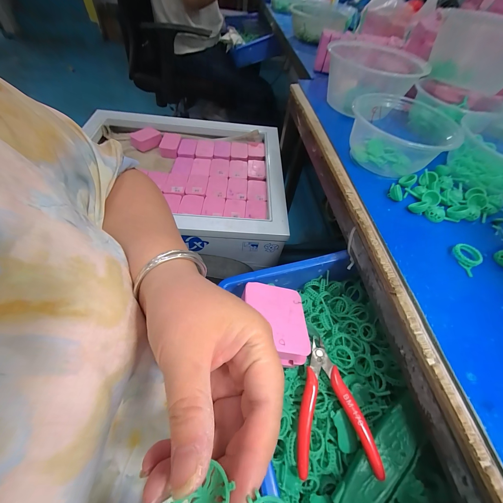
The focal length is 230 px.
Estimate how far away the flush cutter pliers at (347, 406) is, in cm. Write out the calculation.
Edges: (313, 337), (382, 480)
Physical size parallel to the image plane ≈ 16.7 cm
Apparent size = √((382 − 313)² + (480 − 337)²) = 159 px
Depth = focal length × physical size ÷ apparent size = 230 × 16.7 ÷ 159 = 24.2 cm
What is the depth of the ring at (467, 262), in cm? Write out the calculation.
Edges: (451, 250), (472, 275)
Physical size parallel to the image plane ≈ 3.4 cm
Apparent size = √((472 − 451)² + (275 − 250)²) = 33 px
Depth = focal length × physical size ÷ apparent size = 230 × 3.4 ÷ 33 = 23.7 cm
